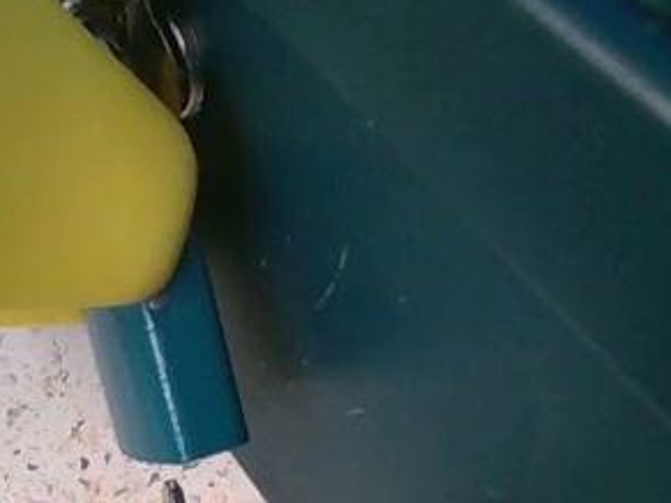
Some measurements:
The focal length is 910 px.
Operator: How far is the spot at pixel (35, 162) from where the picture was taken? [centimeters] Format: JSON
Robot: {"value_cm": 6.6}
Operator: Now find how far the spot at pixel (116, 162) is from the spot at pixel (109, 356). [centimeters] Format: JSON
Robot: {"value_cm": 2.0}
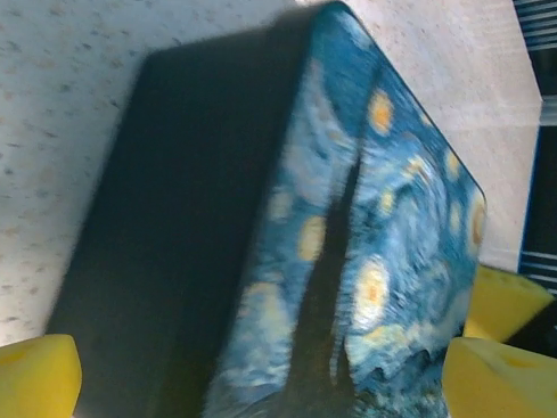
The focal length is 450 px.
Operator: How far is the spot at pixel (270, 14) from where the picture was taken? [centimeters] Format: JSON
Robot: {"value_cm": 20.2}
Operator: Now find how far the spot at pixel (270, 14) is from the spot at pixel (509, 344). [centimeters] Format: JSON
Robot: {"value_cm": 21.9}
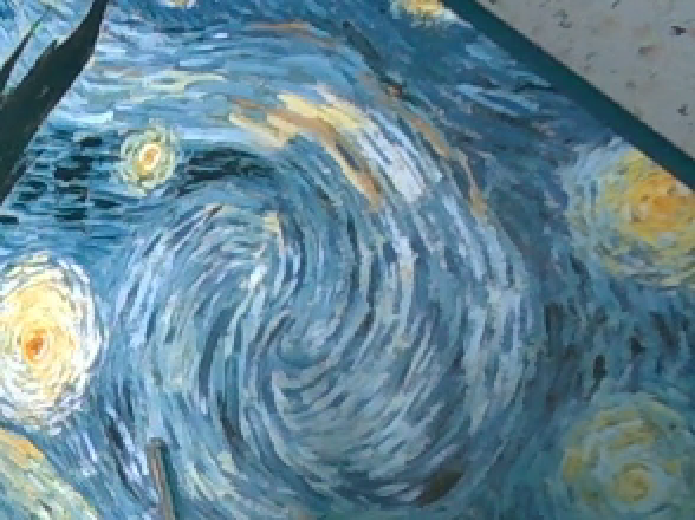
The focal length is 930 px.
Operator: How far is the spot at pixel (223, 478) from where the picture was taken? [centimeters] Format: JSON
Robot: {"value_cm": 10.5}
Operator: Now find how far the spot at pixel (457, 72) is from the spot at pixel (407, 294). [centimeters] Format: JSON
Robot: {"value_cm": 2.5}
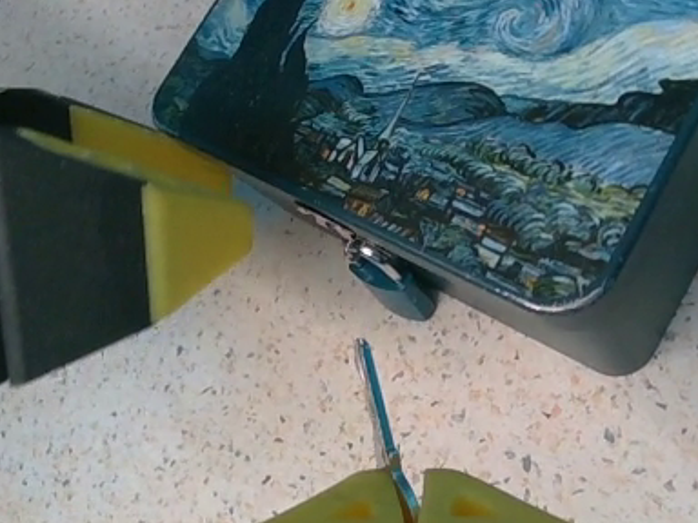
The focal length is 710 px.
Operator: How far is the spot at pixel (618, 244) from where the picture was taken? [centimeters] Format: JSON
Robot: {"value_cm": 15.0}
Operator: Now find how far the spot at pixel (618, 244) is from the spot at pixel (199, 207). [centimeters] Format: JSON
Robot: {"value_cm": 10.2}
